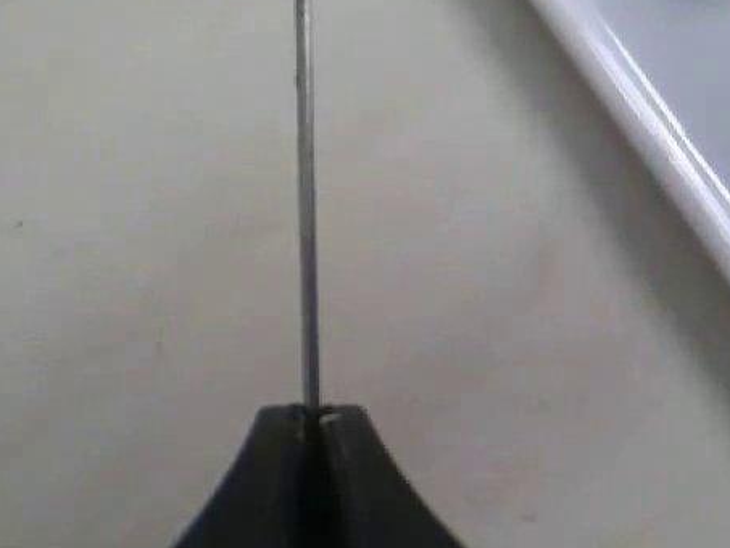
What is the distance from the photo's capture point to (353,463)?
0.317ft

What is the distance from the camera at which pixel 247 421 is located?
0.235 meters

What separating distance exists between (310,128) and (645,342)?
0.390 ft

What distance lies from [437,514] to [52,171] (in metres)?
0.158

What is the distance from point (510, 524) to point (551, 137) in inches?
4.56

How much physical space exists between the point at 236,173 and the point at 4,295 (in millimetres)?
81

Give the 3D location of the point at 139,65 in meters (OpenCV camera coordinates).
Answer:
(-0.073, -0.068, 0.252)

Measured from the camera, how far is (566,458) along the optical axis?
235 mm

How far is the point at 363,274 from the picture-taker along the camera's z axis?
24.3 centimetres

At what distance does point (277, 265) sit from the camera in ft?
0.795

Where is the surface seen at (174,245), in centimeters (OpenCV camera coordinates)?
(-5.9, -0.9, 24.3)

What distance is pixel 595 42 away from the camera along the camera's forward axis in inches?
9.76

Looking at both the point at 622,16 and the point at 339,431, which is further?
the point at 622,16

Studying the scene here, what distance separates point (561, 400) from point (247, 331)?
9.5 cm

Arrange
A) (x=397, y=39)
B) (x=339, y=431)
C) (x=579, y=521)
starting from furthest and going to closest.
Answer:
(x=397, y=39)
(x=579, y=521)
(x=339, y=431)

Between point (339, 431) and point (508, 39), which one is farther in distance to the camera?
point (508, 39)

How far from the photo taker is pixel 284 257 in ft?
0.797

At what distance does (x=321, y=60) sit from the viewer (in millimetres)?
253

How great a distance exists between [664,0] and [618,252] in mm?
82

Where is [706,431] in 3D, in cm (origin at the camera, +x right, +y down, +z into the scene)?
(9.7, 4.5, 23.7)

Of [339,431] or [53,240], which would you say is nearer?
[339,431]

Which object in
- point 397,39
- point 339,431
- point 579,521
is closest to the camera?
point 339,431

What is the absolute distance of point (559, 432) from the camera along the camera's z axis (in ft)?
0.775
